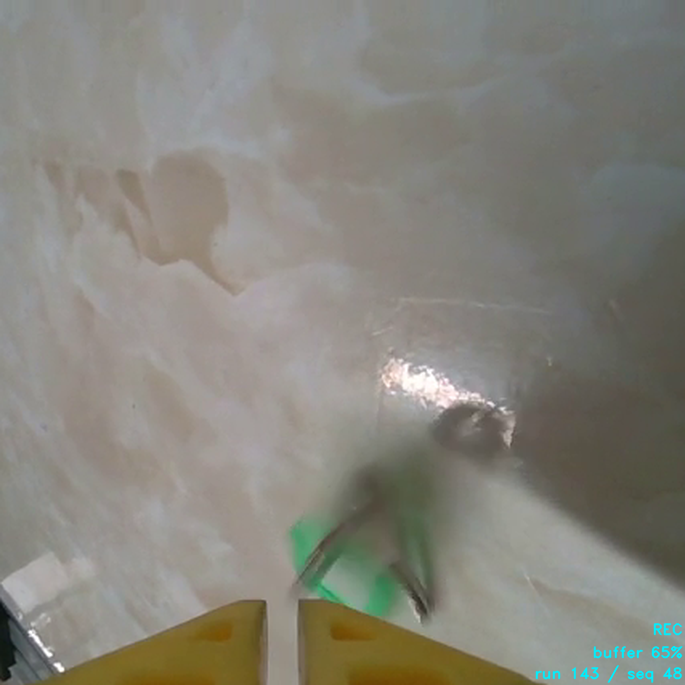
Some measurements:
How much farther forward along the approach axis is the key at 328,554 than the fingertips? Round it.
4 cm
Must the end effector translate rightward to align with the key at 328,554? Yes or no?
yes
